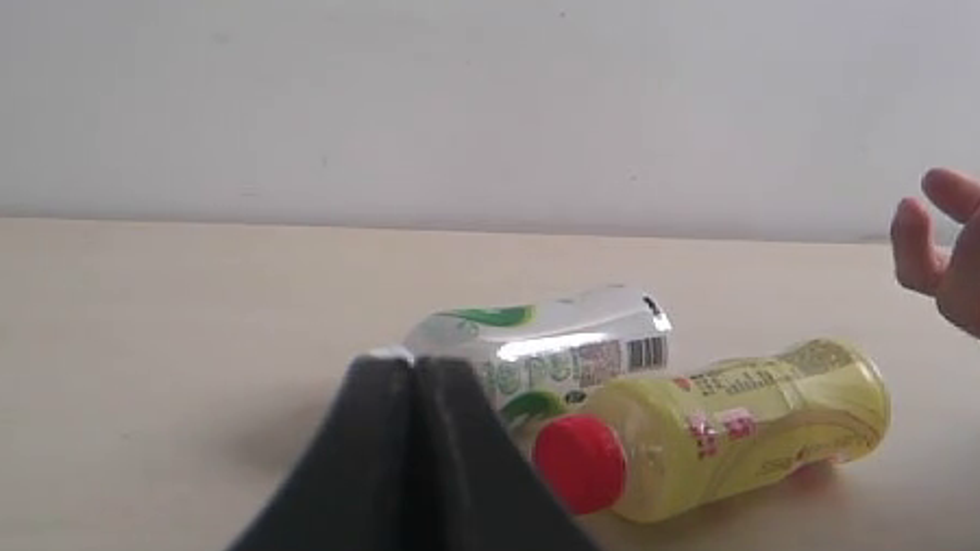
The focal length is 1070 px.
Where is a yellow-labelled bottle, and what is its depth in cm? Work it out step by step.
Pixel: (654, 449)
Edge pixels: (693, 374), (731, 492)
Size in the image = √((731 - 693)² + (492 - 374)²) = 124 px
Physical size ≈ 5.4 cm
Distance = focal length · physical size / size in the image = 1070 · 5.4 / 124 = 46.6 cm
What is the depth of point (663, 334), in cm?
56.5
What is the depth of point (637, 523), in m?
0.490
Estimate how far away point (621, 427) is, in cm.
47.8
